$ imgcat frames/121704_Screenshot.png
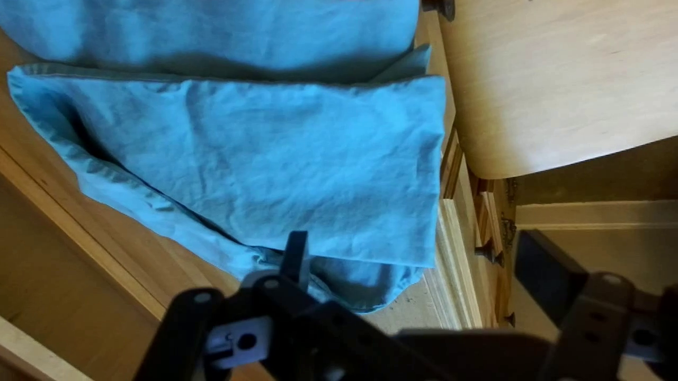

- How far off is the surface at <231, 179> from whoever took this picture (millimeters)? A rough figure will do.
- About 281 mm.
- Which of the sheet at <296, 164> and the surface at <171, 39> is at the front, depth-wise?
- The surface at <171, 39>.
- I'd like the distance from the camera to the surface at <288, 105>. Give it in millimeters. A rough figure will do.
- About 232 mm.
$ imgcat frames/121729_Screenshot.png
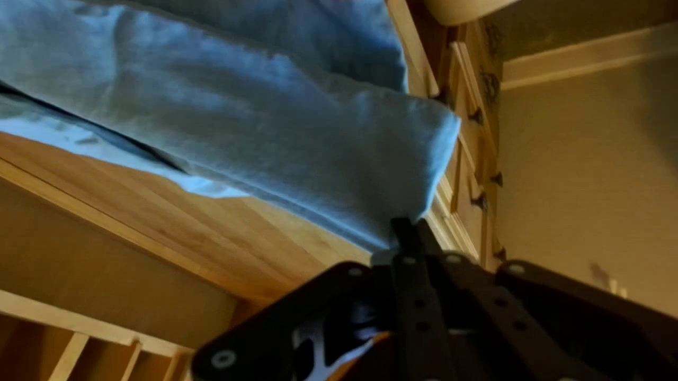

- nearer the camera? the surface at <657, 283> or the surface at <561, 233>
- The surface at <657, 283>.
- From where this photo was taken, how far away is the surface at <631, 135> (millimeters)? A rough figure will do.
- About 844 mm.
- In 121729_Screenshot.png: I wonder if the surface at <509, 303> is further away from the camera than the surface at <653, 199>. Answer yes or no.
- No.
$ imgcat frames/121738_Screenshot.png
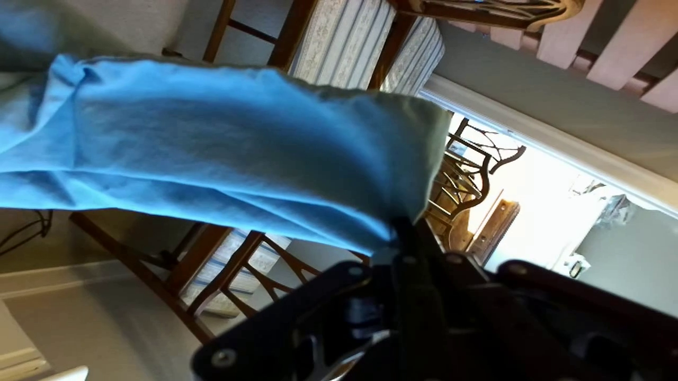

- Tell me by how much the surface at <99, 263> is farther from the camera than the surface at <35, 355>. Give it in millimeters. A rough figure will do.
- About 806 mm.
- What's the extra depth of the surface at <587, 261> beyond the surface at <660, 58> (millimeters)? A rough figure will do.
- About 1690 mm.
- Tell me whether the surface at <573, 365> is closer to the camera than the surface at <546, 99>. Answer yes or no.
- Yes.
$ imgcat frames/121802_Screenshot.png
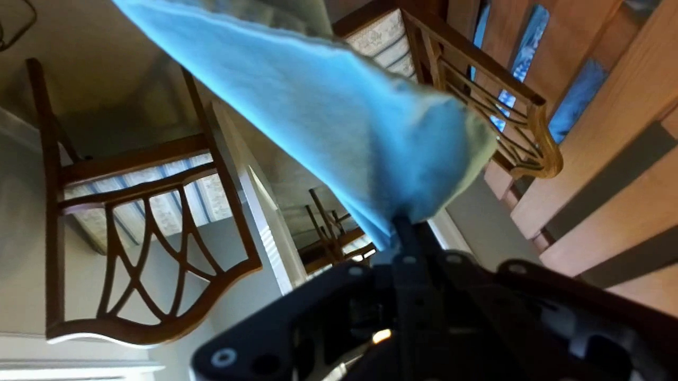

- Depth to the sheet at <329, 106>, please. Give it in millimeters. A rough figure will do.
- About 157 mm.
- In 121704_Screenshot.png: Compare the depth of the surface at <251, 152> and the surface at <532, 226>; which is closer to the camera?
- The surface at <251, 152>.
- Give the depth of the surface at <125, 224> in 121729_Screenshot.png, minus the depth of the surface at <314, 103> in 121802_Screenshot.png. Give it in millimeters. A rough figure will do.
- 425 mm.
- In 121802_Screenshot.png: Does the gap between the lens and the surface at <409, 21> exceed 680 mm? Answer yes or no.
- Yes.
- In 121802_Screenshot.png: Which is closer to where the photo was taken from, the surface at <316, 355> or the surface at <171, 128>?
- The surface at <316, 355>.
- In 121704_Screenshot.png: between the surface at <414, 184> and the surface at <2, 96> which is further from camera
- The surface at <2, 96>.
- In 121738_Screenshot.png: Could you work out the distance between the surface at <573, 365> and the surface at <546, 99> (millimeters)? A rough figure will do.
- About 1850 mm.
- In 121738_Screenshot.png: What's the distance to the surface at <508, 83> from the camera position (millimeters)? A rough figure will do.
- About 1717 mm.
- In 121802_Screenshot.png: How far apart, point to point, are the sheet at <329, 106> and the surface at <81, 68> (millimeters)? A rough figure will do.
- About 1351 mm.
